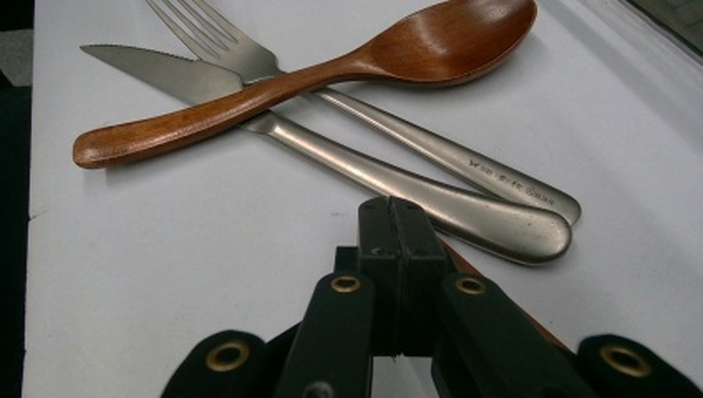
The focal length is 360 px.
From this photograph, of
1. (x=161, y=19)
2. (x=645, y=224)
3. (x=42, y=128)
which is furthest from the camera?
(x=161, y=19)

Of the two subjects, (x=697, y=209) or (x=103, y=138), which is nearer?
(x=697, y=209)

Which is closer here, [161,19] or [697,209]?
[697,209]

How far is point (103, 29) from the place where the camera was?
0.613 ft

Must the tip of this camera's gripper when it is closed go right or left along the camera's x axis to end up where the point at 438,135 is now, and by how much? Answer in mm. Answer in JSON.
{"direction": "right", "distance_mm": 23}

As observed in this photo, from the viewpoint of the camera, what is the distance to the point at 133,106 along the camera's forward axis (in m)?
0.158

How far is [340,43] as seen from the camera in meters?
0.164

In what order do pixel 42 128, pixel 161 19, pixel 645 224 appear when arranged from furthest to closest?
pixel 161 19, pixel 42 128, pixel 645 224

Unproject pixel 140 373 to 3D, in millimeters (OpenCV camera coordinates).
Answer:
(-62, 52, 106)

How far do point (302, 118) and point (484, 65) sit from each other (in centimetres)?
7.2

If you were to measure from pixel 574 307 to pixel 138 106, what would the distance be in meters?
0.182

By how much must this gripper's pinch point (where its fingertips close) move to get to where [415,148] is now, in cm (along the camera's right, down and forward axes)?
(1.4, -2.5, 1.7)

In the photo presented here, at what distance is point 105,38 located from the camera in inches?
7.20

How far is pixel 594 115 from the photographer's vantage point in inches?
5.20

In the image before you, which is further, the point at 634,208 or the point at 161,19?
the point at 161,19

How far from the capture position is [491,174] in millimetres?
121

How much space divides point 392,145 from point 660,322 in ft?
0.313

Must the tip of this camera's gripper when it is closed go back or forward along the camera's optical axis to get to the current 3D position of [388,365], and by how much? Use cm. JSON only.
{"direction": "back", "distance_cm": 1.8}

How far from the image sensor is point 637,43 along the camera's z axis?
0.145 m

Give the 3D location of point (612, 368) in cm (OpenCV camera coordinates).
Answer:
(3.6, 2.3, 4.9)

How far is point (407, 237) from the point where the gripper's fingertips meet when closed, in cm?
3.5

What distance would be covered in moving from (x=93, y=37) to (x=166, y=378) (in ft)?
0.580

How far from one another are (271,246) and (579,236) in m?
0.099

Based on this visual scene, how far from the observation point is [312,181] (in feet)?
0.429

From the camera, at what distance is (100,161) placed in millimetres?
131

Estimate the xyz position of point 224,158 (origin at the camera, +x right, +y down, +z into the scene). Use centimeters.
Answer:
(-4.9, -1.6, 14.0)

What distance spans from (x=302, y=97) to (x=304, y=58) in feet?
0.082
